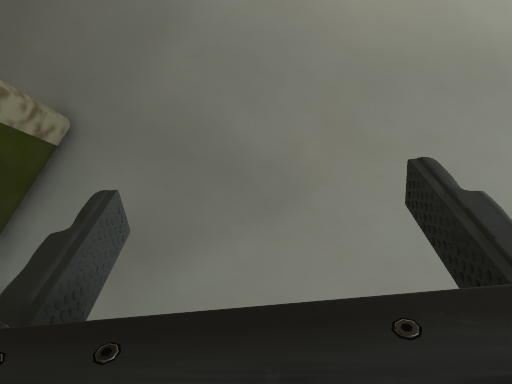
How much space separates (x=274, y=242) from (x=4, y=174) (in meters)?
0.45

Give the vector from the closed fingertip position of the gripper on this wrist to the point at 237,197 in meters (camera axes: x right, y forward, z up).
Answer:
(-0.036, 0.581, -0.008)

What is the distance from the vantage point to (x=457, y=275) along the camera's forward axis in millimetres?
119

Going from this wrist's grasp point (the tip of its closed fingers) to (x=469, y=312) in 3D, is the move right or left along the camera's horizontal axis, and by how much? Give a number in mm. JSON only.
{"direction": "right", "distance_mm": 33}

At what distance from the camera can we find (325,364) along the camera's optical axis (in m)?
0.06

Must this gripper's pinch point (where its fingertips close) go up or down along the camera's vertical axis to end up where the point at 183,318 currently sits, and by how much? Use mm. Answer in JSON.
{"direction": "down", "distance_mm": 21}

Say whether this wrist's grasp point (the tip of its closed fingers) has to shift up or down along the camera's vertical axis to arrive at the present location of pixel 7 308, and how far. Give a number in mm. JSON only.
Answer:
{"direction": "down", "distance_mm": 27}

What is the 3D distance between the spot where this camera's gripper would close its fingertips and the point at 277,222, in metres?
0.58

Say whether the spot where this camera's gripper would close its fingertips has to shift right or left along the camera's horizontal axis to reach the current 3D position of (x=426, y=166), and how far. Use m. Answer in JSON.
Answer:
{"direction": "right", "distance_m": 0.058}

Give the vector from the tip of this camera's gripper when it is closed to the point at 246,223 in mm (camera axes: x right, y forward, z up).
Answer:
(-20, 577, -54)

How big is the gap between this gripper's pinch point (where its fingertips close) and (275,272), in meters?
0.59

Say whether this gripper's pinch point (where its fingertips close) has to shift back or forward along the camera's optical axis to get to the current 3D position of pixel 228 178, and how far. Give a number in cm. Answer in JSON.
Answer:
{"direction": "forward", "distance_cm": 58.4}

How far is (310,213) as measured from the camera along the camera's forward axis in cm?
74.3

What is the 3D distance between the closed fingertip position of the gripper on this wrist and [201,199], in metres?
0.59

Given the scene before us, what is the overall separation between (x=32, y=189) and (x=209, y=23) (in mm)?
442

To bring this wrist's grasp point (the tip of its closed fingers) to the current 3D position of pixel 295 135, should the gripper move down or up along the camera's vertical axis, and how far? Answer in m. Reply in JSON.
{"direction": "up", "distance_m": 0.104}

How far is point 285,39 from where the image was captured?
76.9 cm

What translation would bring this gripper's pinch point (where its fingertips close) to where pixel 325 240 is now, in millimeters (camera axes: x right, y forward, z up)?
(121, 575, -85)

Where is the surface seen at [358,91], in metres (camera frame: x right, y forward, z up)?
(0.188, 0.761, 0.184)

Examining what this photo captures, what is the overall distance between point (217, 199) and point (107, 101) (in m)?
0.27
